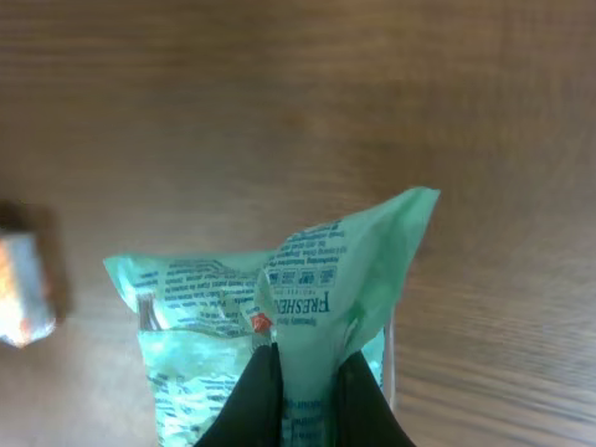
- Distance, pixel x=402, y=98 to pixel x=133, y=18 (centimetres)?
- About 14.4 centimetres
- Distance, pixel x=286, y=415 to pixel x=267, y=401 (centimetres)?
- About 1.3 centimetres
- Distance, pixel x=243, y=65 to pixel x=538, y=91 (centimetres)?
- About 12.6 centimetres
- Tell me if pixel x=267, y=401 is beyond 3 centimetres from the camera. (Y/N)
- Y
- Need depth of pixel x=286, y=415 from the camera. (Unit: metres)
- About 0.078 metres
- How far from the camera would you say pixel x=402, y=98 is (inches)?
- About 6.7 inches
